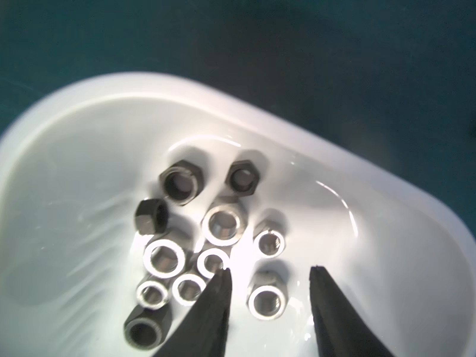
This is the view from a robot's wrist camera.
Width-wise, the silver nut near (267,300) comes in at 24 millimeters.
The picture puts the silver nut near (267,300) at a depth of 131 millimeters.
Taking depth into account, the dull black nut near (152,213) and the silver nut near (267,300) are 88 millimeters apart.
